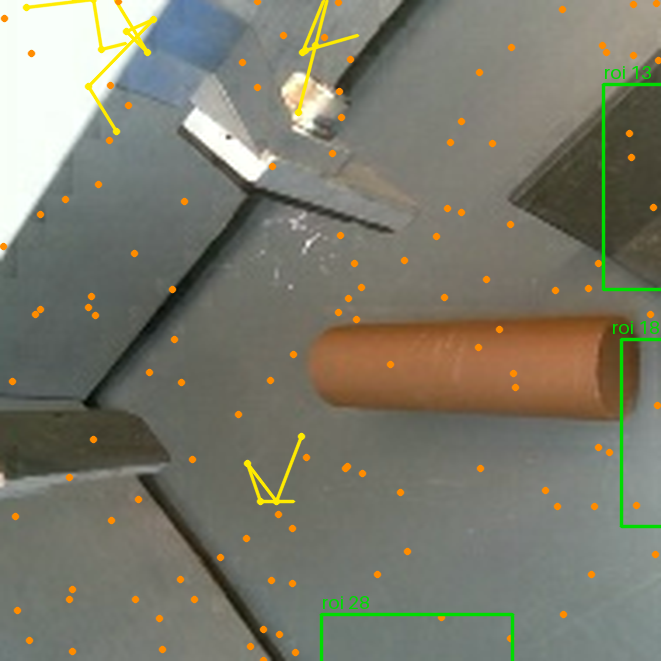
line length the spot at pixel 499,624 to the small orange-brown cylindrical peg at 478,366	4.9 inches
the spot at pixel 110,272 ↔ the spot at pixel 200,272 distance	1.6 inches
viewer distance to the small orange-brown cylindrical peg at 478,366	8.3 inches
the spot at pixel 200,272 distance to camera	13.8 inches
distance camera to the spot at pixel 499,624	9.4 inches
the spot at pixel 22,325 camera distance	14.3 inches
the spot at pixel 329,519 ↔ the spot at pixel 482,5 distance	10.4 inches
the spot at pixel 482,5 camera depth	10.5 inches
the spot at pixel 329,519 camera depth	11.4 inches
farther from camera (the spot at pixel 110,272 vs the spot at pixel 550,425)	the spot at pixel 110,272
